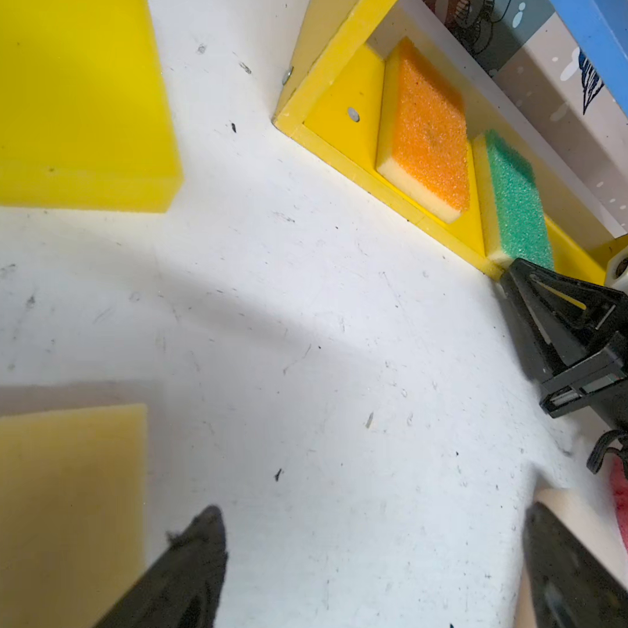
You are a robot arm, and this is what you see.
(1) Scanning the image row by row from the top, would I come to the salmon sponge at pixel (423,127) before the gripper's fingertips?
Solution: Yes.
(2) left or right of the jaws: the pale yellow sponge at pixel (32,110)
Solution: It's left for the pale yellow sponge at pixel (32,110).
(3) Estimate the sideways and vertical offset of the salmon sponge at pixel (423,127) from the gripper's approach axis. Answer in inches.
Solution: The sideways and vertical offset from the gripper's axis to the salmon sponge at pixel (423,127) is 1.5 in right and 2.6 in up.
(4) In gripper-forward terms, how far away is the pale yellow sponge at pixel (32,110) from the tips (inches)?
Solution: Estimated 2.9 in.
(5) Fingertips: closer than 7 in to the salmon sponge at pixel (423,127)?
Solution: no
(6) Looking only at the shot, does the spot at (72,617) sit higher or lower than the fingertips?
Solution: The spot at (72,617) is lower in the shot.
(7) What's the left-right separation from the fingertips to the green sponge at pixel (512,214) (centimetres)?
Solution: 11.7 cm right.
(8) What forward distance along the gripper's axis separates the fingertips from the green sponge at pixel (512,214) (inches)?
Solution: Around 9.8 in forward.
